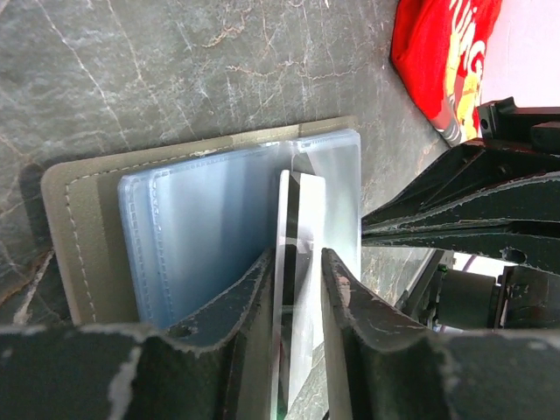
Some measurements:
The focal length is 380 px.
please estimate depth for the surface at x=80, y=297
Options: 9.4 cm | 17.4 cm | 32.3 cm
9.4 cm
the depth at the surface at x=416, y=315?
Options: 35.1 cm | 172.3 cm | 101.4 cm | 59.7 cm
35.1 cm
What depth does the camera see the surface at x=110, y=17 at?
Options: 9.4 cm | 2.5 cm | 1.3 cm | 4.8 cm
9.4 cm
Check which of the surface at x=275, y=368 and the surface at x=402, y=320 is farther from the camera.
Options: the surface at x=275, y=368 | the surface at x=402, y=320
the surface at x=275, y=368
